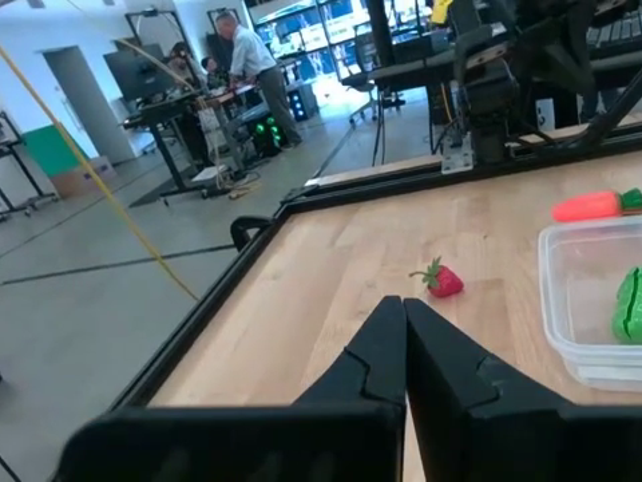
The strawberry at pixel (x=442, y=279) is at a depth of 428 millimeters.
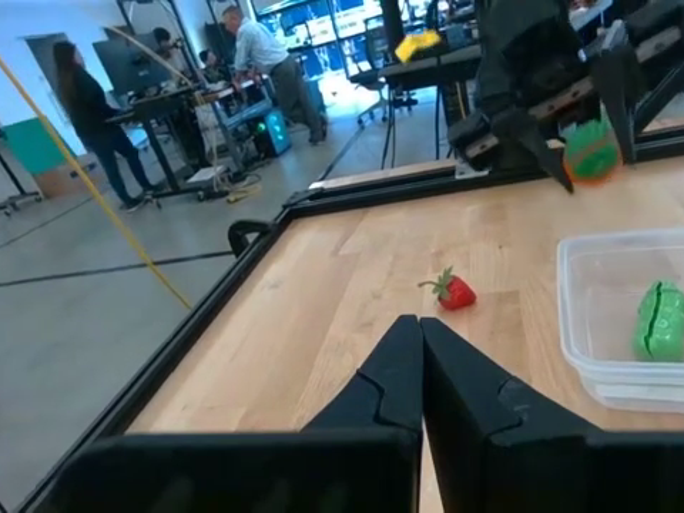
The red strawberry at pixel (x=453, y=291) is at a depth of 432 millimeters.
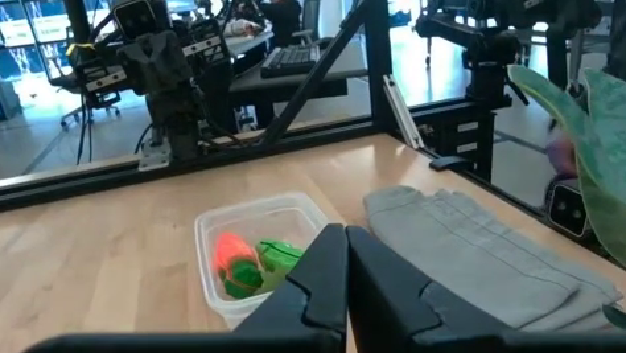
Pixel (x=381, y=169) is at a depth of 633 millimeters.
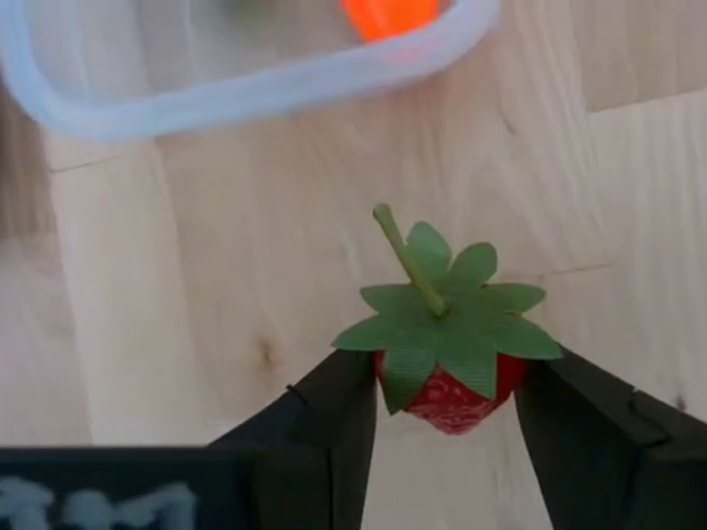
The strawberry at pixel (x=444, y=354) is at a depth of 87 millimeters.
